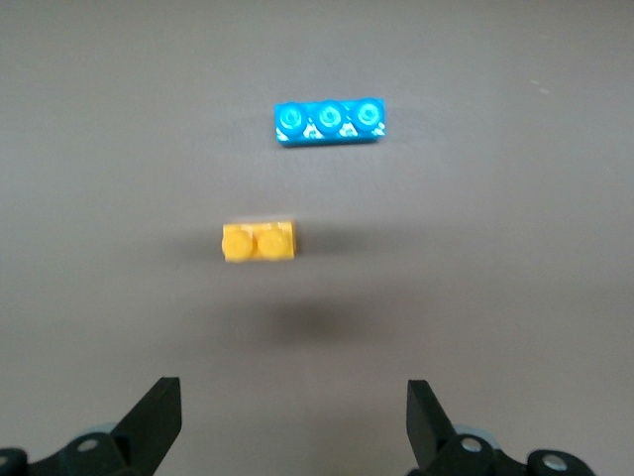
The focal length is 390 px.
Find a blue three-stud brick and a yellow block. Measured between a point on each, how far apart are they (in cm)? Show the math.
Blue three-stud brick: pixel (329, 121), depth ≈ 31.8 cm
Yellow block: pixel (248, 242), depth ≈ 33.5 cm
Gap across the image ≈ 12.3 cm
Depth gap = 33.5 − 31.8 = 1.7 cm
Straight-line distance = √(gap across the image² + depth gap²) = √(12.3² + 1.7²) = 12.4 cm
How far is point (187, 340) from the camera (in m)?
0.40
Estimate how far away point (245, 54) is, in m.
0.36
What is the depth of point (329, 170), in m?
0.38
